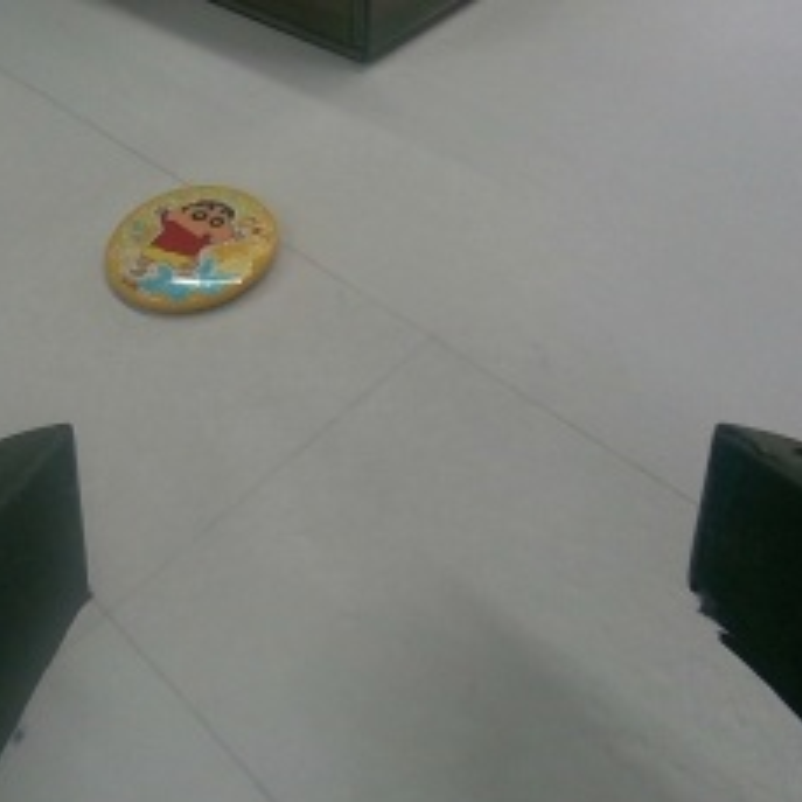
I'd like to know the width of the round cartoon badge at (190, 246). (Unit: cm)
4.2
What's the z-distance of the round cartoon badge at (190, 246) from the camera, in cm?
18.9
